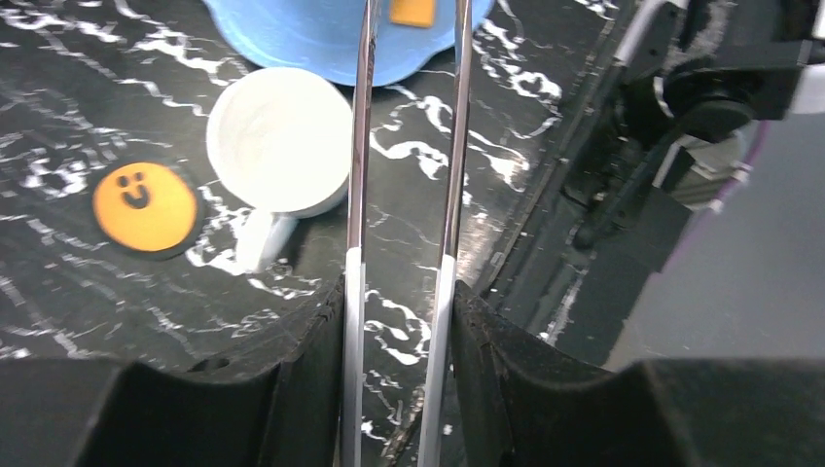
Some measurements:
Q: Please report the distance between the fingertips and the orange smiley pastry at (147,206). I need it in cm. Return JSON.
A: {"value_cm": 26.8}
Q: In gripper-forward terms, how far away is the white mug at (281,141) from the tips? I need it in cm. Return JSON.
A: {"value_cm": 15.4}
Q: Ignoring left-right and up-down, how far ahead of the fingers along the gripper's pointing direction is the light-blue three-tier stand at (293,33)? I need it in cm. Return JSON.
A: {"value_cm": 26.1}
